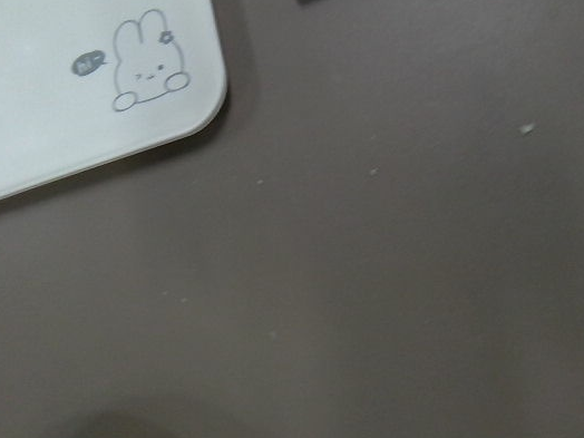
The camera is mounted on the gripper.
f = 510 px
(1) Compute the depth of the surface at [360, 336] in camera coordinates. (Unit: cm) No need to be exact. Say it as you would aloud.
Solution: Twenty-nine centimetres
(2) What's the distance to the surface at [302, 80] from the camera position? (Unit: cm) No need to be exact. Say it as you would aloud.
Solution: Thirty-one centimetres
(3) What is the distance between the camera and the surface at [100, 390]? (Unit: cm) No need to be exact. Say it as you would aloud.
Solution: Thirty-four centimetres
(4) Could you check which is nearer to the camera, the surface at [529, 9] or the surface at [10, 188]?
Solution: The surface at [529, 9]
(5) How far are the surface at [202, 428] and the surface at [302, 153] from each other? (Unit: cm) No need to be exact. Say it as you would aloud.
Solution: Eighteen centimetres
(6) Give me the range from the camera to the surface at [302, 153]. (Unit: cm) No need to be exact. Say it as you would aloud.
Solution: Thirty-one centimetres
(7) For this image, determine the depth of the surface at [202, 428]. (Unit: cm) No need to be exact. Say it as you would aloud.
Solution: Thirty-one centimetres
